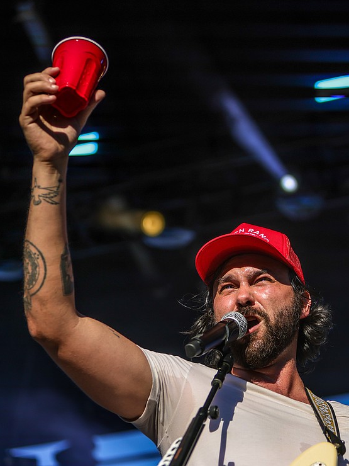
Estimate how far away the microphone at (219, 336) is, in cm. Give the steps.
Edge pixels: (187, 358), (245, 317)
Real span parallel to the image plane ≈ 18.7 cm
Apparent span = √((245 - 187)² + (358 - 317)²) = 71 px
Focal length ≈ 680 px
Distance = focal length × real span / apparent span = 680 × 18.7 / 71 = 179.1 cm
